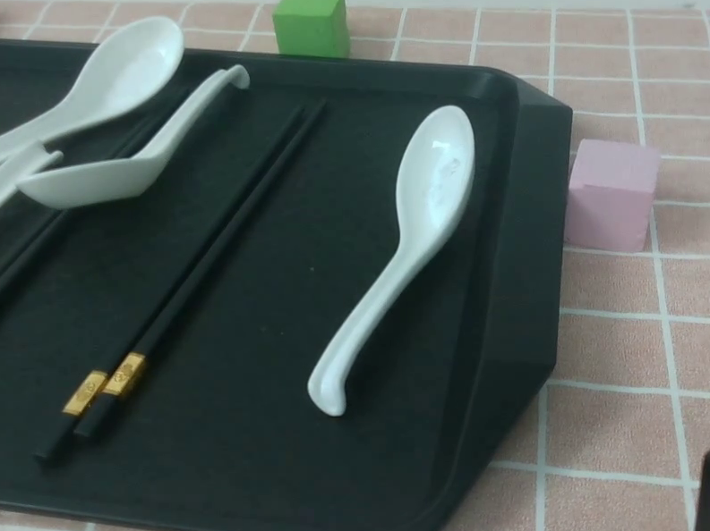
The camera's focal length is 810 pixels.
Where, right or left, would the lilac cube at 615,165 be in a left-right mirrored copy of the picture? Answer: left
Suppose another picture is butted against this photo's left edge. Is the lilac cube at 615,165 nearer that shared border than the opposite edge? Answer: no
